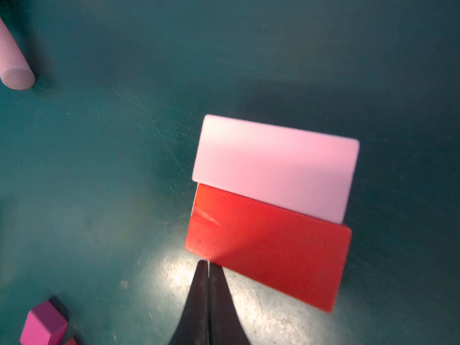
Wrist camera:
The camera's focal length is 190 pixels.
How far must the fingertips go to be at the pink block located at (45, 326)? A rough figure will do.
17 cm.
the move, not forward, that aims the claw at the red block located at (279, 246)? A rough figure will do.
Right: 3 cm, then up: 3 cm.
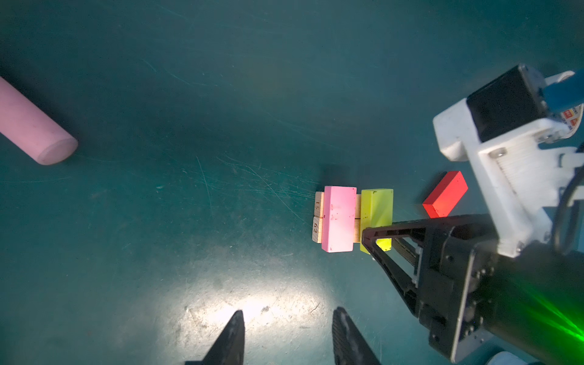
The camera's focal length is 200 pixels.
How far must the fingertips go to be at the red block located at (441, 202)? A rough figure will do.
26 cm.
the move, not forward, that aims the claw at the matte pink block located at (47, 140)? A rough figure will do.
Left: 15 cm, then up: 6 cm.
